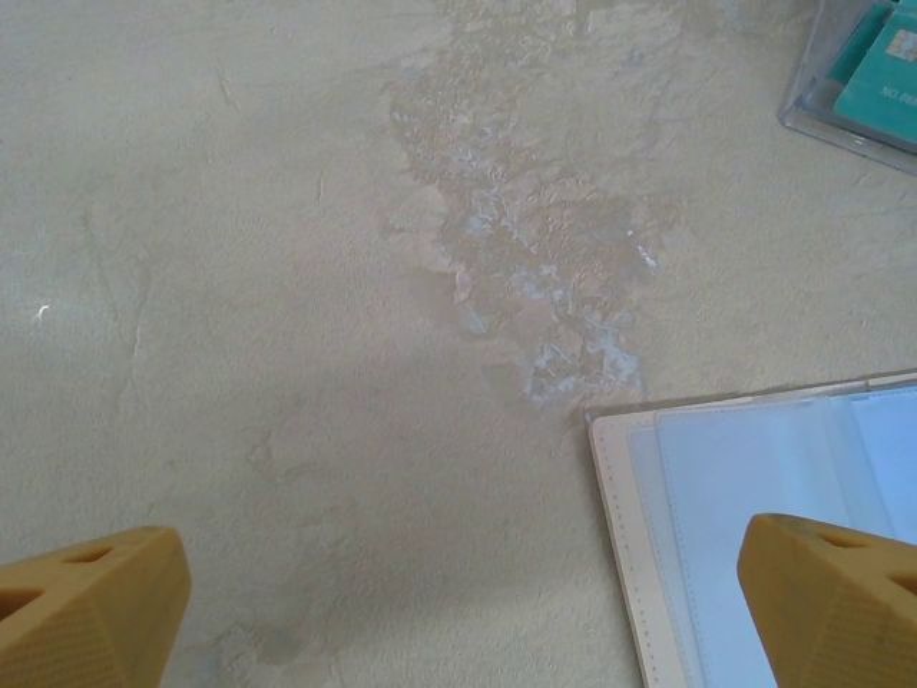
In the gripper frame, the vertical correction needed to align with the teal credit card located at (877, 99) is 62 millimeters up.
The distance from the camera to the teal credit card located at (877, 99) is 217 millimeters.
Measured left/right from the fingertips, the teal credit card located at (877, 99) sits 165 millimeters to the right.
